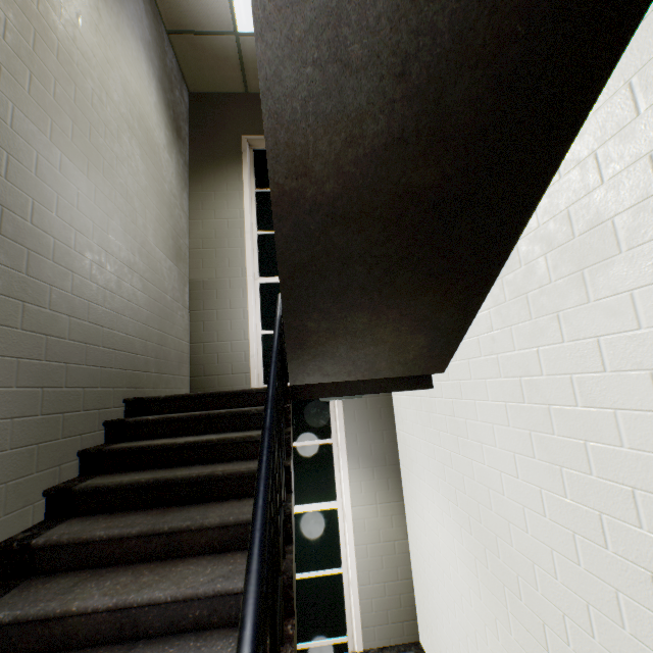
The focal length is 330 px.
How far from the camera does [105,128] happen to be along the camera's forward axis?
2.94 metres

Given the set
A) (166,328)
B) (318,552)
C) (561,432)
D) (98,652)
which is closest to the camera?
(98,652)

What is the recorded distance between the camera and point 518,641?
2281mm

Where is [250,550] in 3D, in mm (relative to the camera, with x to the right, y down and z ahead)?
(-193, 568, 828)

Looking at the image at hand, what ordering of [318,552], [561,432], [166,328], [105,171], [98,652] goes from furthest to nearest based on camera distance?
[318,552] → [166,328] → [105,171] → [561,432] → [98,652]

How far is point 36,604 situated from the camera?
1.43 meters

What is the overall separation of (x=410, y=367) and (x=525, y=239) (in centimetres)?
147

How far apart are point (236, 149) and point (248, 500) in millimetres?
5505

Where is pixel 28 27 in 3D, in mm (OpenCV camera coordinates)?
(-1916, -1922, 2096)

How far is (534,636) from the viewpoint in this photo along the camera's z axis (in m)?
2.12

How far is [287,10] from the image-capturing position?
3.76ft

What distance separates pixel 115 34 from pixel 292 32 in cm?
337

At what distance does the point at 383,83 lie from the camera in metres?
1.34

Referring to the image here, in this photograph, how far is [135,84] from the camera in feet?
11.8

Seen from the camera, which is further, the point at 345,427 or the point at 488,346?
the point at 345,427

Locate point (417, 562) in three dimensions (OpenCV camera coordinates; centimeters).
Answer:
(120, 311, 430)

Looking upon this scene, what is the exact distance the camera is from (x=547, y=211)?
180 centimetres

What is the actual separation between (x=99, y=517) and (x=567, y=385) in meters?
2.76

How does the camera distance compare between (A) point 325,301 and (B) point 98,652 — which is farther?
(A) point 325,301

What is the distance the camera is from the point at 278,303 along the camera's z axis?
119 inches

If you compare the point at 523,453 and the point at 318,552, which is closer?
the point at 523,453

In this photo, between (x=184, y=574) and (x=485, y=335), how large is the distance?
7.76 ft

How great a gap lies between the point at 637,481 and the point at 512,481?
0.93 meters
